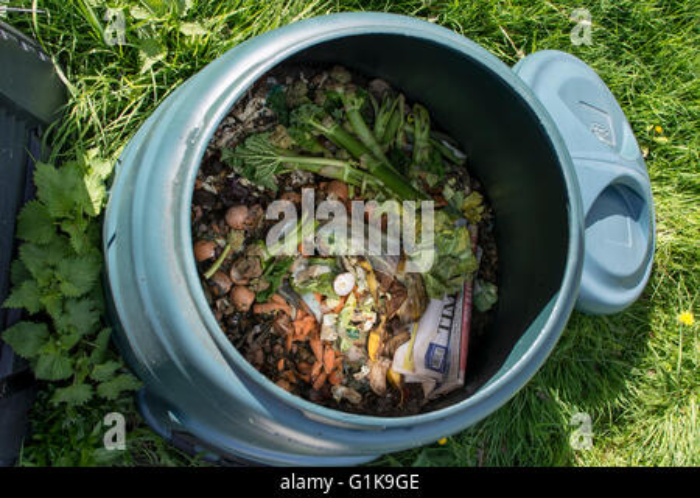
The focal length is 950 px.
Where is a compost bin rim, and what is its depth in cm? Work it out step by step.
Pixel: (198, 143)
Edges: (161, 106), (557, 335)
Size in the image = √((557 - 161)² + (335 - 106)²) = 457 px
Physical size ≈ 60.5 cm
Distance = focal length · physical size / size in the image = 950 · 60.5 / 457 = 125.8 cm
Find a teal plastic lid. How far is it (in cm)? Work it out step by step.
Pixel: (601, 178)
Edges: (567, 53), (632, 302)
Size in the image = √((632 - 567)² + (302 - 53)²) = 257 px
Physical size ≈ 43.0 cm
Distance = focal length · physical size / size in the image = 950 · 43.0 / 257 = 158.9 cm
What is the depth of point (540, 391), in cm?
168.6
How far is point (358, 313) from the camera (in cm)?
149.6
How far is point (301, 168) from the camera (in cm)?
147.9
